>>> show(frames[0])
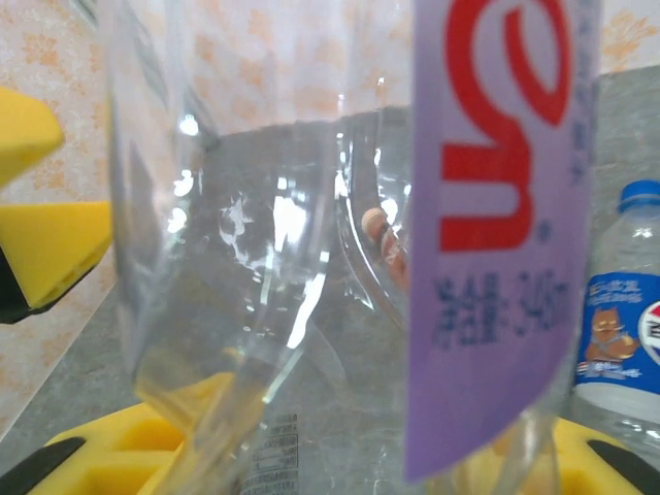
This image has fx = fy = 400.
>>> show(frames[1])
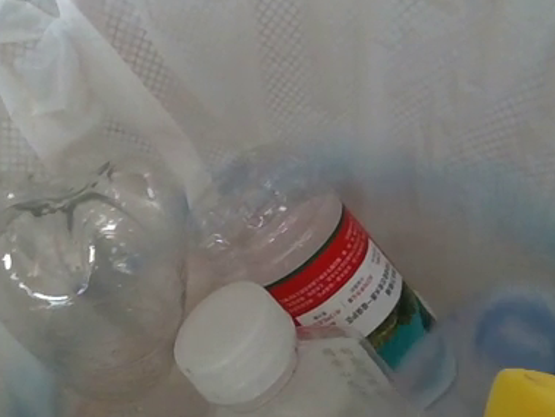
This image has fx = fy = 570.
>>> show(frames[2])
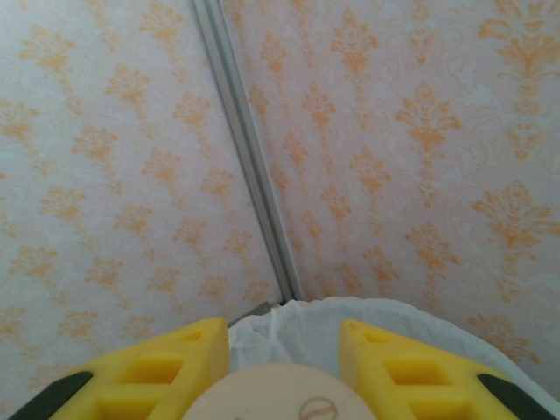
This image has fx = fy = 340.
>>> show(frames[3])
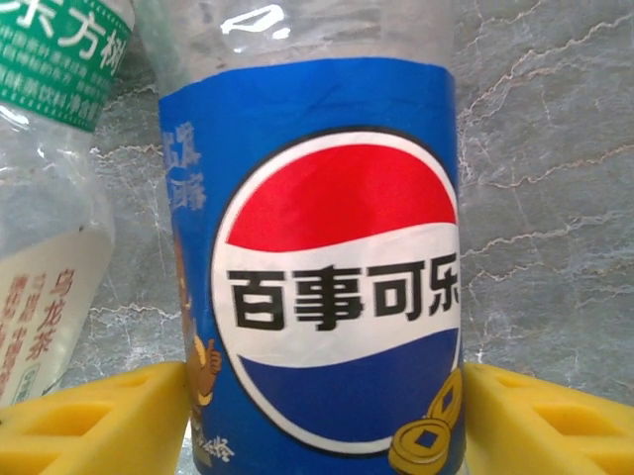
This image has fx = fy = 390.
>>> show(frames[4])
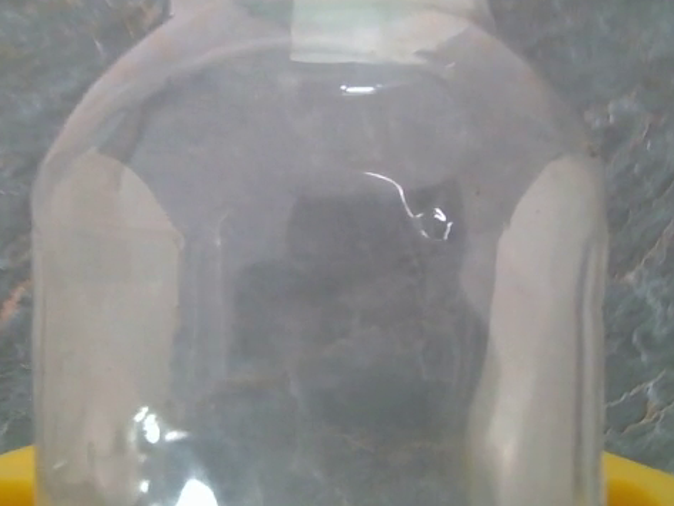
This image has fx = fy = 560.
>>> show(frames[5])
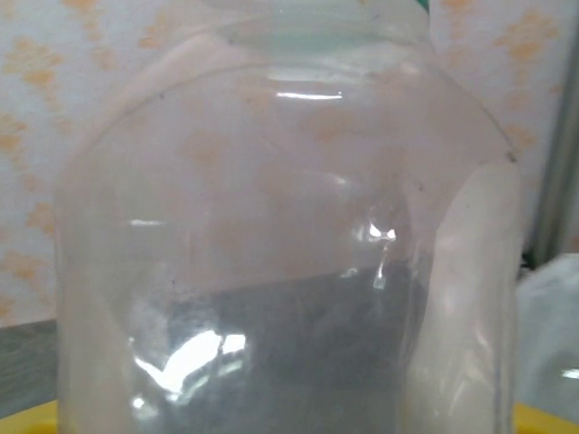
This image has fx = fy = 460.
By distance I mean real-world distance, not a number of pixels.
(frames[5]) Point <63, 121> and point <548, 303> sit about forty-nine centimetres from each other.
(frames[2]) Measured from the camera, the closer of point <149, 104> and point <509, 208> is point <509, 208>.
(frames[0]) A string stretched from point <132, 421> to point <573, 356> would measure twenty-seven centimetres.
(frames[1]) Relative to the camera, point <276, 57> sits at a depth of twenty-one centimetres.
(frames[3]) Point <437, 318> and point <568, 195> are seven centimetres apart.
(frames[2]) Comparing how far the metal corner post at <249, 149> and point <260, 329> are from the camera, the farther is the metal corner post at <249, 149>.
